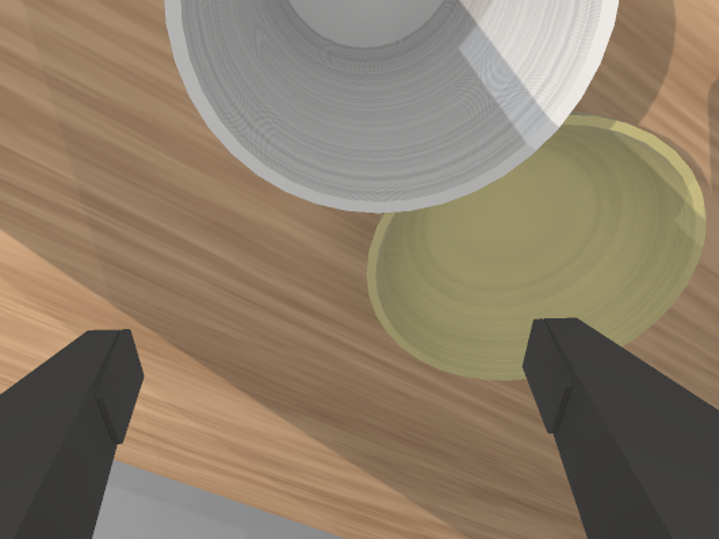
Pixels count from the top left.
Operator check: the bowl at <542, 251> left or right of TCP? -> right
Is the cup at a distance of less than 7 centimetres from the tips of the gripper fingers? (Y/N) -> N
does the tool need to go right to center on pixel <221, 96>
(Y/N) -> N
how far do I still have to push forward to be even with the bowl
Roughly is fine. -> approx. 9 centimetres
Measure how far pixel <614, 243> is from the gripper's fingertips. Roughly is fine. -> approx. 14 centimetres
